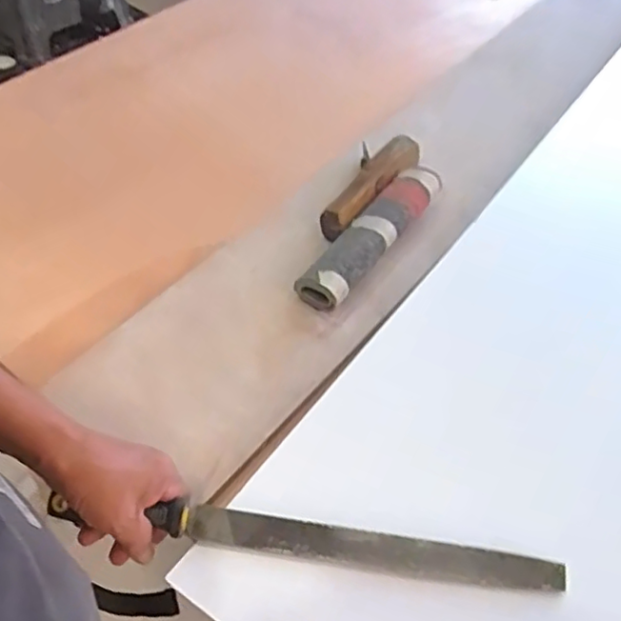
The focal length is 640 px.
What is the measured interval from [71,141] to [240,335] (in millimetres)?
585

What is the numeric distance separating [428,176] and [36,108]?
0.65m

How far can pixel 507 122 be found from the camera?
1.10 metres

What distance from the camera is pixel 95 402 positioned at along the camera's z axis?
60.9 cm

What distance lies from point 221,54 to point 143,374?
718mm

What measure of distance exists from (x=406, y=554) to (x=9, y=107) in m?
0.92

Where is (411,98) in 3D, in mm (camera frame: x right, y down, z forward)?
(173, -363, 1154)

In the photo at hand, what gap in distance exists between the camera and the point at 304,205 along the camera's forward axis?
985 mm

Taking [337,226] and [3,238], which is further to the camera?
[3,238]

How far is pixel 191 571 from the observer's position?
1.575 feet

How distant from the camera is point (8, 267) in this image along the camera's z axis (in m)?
0.96

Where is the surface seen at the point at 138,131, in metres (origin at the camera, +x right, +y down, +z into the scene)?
(-0.296, -0.303, 1.106)

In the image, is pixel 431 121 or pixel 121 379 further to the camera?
pixel 431 121

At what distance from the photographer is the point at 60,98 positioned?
1.06 m

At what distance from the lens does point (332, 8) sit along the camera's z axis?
1.23 m

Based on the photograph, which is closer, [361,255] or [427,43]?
[361,255]

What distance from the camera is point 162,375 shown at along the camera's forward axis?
645mm

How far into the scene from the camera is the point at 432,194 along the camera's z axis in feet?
2.70

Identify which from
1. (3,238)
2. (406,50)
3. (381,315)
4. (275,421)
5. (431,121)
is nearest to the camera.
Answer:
(275,421)

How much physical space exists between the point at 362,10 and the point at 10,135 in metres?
0.68

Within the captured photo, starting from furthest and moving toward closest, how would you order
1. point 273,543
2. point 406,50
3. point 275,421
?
point 406,50 > point 275,421 > point 273,543

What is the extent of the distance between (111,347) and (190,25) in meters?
0.71

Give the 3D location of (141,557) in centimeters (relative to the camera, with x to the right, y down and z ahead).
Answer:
(-13.8, 20.1, 49.5)
